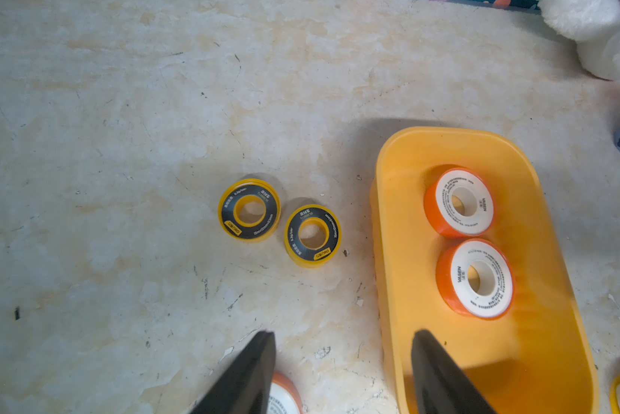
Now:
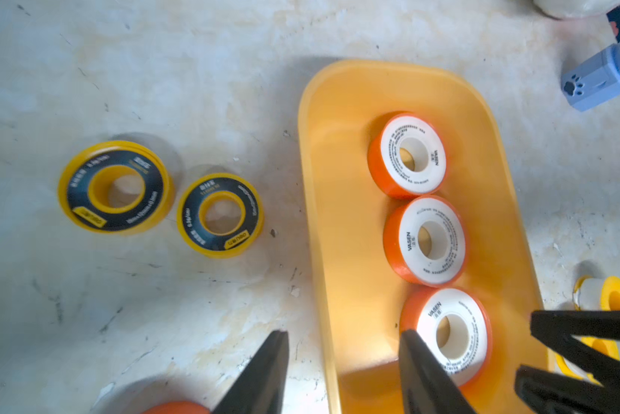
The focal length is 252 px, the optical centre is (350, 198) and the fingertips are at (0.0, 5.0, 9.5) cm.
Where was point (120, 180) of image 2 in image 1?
[248, 205]
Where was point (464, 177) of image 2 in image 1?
[510, 223]
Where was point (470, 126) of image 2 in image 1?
[514, 179]
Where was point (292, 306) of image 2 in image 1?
[357, 313]
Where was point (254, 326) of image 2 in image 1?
[327, 324]
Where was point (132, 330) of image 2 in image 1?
[247, 311]
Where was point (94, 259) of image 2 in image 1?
[228, 257]
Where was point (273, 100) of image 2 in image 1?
[350, 152]
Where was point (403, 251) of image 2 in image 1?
[453, 282]
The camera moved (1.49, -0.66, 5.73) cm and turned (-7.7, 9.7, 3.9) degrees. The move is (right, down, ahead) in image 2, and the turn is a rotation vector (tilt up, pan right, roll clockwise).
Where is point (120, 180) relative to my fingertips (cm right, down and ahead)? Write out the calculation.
Match in image 1: (248, 205)
Lens distortion: small
With the camera's turn undone = (248, 205) rotated by (7.7, -9.7, -3.9) degrees = (193, 179)
Parallax in x = 193 - 120 = 73 px
Pixels from centre = 193 - 350 = -157 px
Depth = (focal length * move right - pixels from centre * move ahead) / parallax = (252 * 1.49 - (-157) * 5.73) / 73 = (375.48 - (-899.61)) / 73 = 1275.09 / 73 = 17.5 cm
Right of the camera = (x - centre x) * depth / focal length = (120 - 350) * 17.5 / 252 = -16.0 cm
Down from the camera = (y - centre y) * depth / focal length = (180 - 198) * 17.5 / 252 = -1.2 cm
Offset = (right, down, depth) - fingertips = (-16.0, -1.2, 17.5) - (0.0, 5.0, 9.5) = (-16.0, -6.2, 8.0) cm
Between the fingers? no
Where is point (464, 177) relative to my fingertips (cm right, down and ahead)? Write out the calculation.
Match in image 1: (510, 223)
Lens distortion: small
With the camera's turn undone = (510, 223) rotated by (7.7, -9.7, -3.9) degrees = (455, 180)
Parallax in x = 455 - 464 = -9 px, too small to triangulate
Estimated depth ~ 22.8 cm
Right of the camera = (x - centre x) * depth / focal length = (464 - 350) * 22.8 / 252 = 10.3 cm
Down from the camera = (y - centre y) * depth / focal length = (177 - 198) * 22.8 / 252 = -1.9 cm
Offset = (right, down, depth) - fingertips = (10.3, -1.9, 22.8) - (0.0, 5.0, 9.5) = (10.3, -6.9, 13.3) cm
Between the fingers? no
